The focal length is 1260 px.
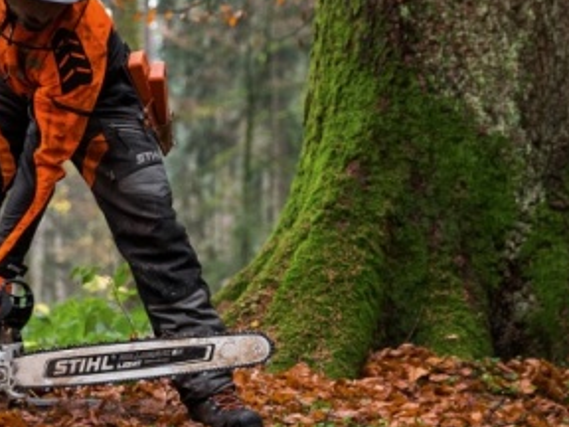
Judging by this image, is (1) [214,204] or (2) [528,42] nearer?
(2) [528,42]

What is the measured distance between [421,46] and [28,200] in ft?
7.56

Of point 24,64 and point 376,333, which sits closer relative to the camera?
point 24,64

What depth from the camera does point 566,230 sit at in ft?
20.4

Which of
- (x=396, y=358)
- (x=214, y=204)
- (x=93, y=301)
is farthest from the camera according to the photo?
(x=214, y=204)

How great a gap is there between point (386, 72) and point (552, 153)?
93cm

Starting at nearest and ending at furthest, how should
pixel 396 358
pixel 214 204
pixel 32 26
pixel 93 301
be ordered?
pixel 32 26 < pixel 396 358 < pixel 93 301 < pixel 214 204

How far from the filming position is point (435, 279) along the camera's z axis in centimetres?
616

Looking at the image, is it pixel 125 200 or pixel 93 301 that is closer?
pixel 125 200

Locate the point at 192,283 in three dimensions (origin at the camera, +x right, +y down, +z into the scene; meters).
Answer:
(-0.37, 0.28, 5.07)

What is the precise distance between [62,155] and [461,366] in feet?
6.94

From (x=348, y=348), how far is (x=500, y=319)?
2.86 ft

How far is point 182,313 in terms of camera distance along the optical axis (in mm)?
5051

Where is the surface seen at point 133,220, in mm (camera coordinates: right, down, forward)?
(-602, 26, 5025)

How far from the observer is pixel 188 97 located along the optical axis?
96.5ft

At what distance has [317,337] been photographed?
589cm

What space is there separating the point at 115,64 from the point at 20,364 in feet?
4.03

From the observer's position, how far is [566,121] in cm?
631

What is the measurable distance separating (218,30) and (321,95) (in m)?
20.7

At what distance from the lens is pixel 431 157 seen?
20.5 feet

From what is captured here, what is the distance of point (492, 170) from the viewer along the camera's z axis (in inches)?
245

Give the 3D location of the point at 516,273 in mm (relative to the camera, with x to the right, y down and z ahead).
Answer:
(1151, 297, 6230)

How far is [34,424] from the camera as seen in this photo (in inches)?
186
